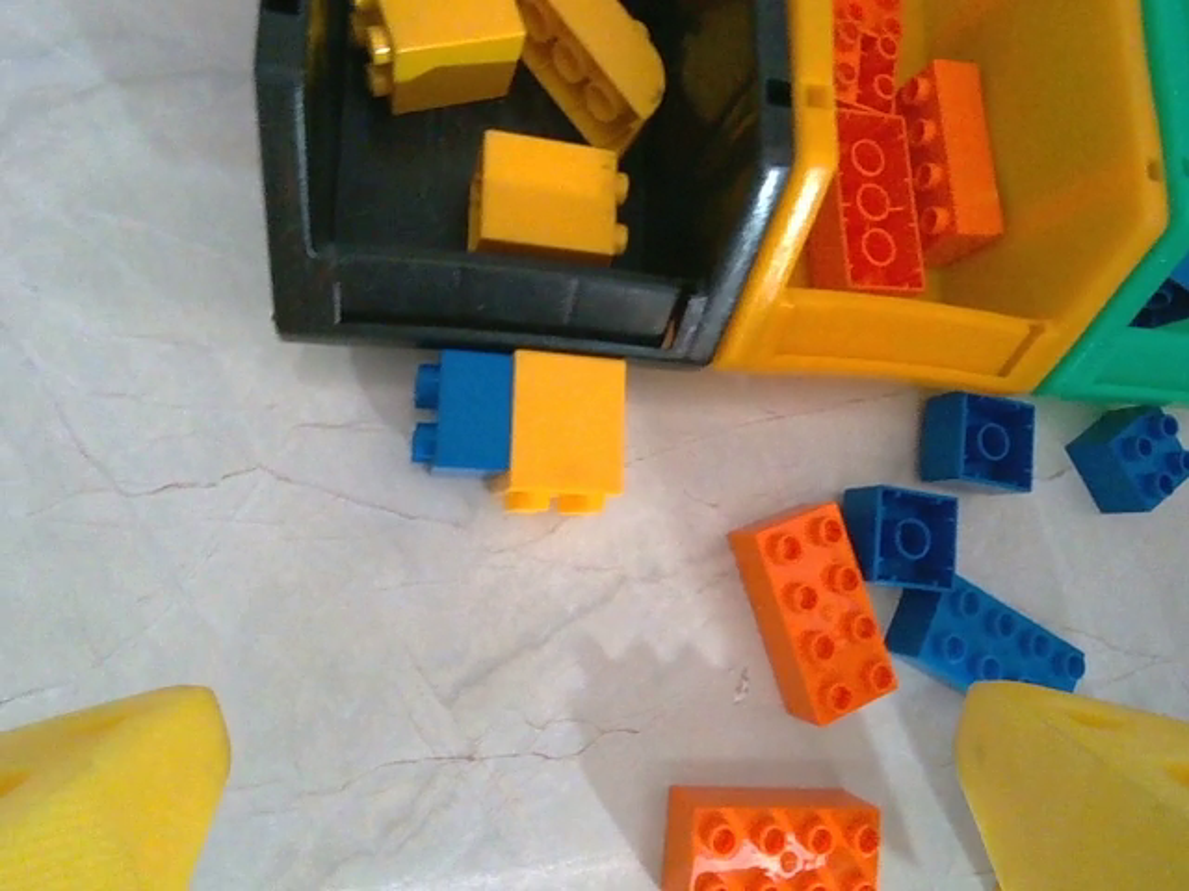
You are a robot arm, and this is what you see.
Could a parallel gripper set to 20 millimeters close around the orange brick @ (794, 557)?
No
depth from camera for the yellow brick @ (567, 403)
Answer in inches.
Approx. 7.9 inches
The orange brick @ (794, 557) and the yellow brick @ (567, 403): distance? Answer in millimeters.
Approx. 86 millimeters
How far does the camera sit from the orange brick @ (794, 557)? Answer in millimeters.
Approx. 223 millimeters
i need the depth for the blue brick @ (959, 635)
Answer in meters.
Approx. 0.237 meters
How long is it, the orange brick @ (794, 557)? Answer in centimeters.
Approx. 6.3 centimeters
